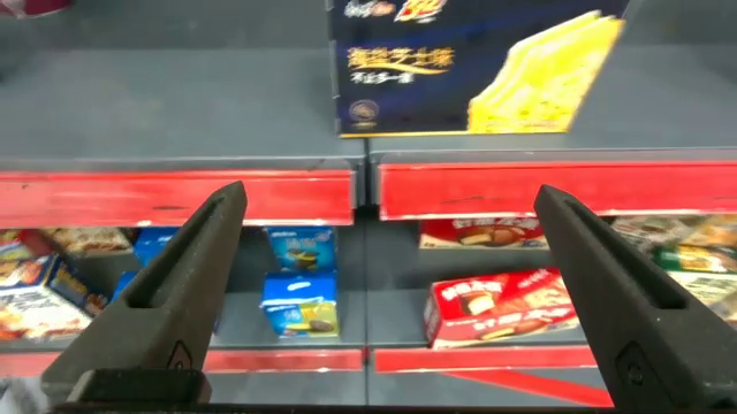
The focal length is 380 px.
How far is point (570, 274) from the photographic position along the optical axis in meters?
0.10

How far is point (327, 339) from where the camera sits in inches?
22.23

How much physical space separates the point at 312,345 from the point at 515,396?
0.51 metres

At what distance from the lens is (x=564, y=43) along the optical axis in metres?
0.21

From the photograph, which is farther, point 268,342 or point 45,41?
point 268,342

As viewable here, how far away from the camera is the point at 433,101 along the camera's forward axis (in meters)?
0.24

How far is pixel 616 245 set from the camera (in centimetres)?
9.4

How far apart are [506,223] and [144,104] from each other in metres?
0.52

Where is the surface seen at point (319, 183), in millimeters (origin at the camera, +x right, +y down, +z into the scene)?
(-31, -17, 255)

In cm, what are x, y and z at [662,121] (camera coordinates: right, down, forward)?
(21.4, -6.3, 26.4)

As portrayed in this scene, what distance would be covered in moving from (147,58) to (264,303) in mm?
306

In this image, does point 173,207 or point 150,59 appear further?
point 150,59

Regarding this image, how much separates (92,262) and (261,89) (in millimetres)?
518

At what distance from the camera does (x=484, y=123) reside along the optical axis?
0.25 m

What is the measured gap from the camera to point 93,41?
0.36 meters

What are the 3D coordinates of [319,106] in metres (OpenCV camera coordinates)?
(-0.038, -0.085, 0.306)

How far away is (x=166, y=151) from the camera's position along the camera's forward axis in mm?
278

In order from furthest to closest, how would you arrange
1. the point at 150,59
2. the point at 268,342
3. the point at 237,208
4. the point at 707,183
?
the point at 268,342, the point at 150,59, the point at 707,183, the point at 237,208

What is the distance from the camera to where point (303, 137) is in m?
0.28

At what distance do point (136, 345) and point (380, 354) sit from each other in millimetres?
537

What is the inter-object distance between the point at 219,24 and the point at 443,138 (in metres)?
0.28

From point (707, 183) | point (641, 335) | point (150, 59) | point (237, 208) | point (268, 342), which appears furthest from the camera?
point (268, 342)

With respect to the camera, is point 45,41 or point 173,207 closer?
point 173,207
